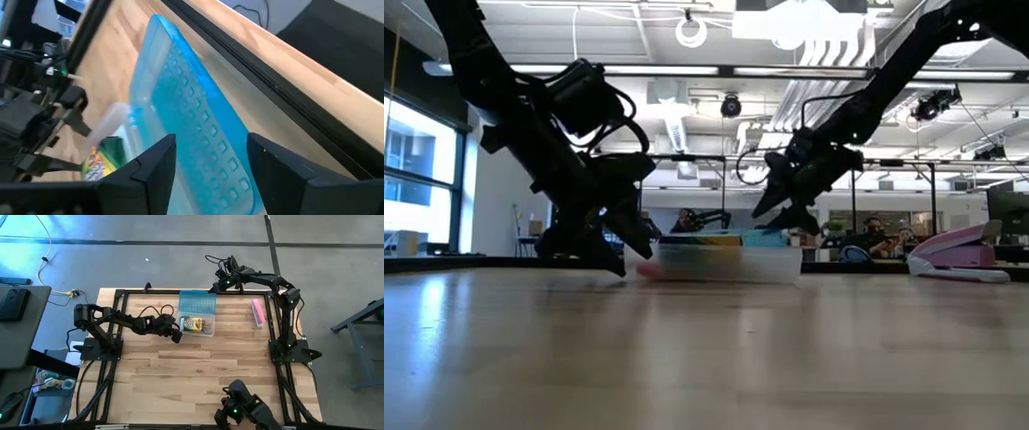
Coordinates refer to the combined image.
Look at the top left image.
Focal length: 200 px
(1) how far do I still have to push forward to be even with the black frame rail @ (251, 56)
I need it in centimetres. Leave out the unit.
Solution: 10
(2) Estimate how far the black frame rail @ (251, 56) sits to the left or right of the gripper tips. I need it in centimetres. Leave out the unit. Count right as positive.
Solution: 4
